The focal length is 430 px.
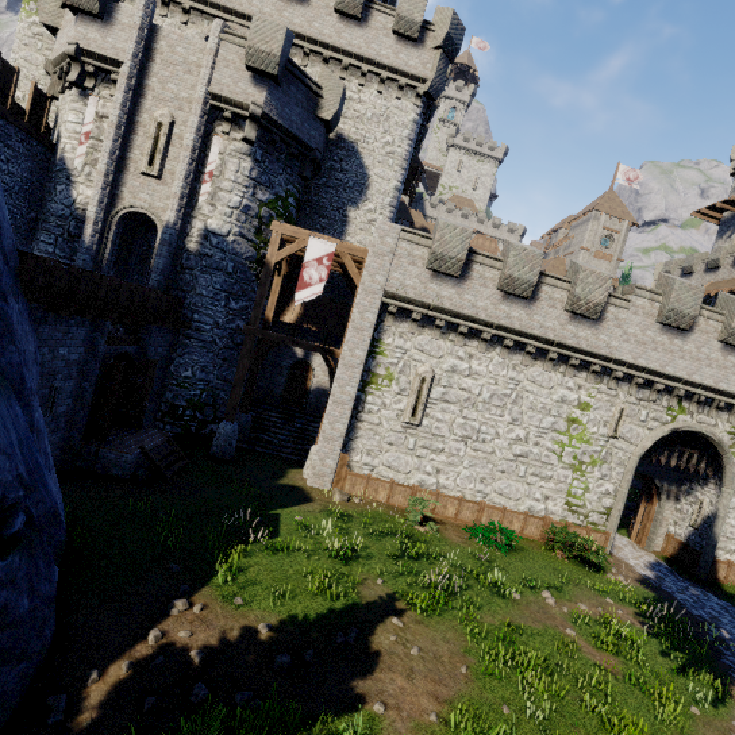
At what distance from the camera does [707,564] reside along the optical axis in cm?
1852

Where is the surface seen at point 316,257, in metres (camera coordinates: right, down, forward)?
(-1.97, -4.39, 17.64)

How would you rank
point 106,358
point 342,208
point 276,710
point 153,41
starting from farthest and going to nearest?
point 342,208 > point 153,41 > point 106,358 > point 276,710

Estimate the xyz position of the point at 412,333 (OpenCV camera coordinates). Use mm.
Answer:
(1877, -1369, 17426)

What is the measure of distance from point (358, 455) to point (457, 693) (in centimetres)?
1023

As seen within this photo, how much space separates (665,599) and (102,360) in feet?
69.9

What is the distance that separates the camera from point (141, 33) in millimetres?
18120

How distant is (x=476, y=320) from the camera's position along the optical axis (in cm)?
1726

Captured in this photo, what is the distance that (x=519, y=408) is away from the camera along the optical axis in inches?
708

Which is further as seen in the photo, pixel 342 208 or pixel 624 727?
pixel 342 208

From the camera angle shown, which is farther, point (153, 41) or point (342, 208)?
point (342, 208)

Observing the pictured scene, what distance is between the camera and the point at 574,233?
62.4 metres

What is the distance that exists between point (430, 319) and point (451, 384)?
283 centimetres

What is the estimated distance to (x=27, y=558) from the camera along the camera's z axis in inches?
253

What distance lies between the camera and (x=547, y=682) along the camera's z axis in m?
9.05

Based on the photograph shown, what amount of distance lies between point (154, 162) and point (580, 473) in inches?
877

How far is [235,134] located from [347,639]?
62.9 ft

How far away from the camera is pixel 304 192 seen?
2310 centimetres

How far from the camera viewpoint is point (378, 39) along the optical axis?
2255 centimetres

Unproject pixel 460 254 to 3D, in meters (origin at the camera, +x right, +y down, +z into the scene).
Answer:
(3.60, -4.31, 16.54)

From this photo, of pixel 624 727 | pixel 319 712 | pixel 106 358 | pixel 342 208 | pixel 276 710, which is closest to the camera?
pixel 276 710

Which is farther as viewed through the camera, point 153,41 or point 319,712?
point 153,41

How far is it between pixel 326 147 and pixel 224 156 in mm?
6159
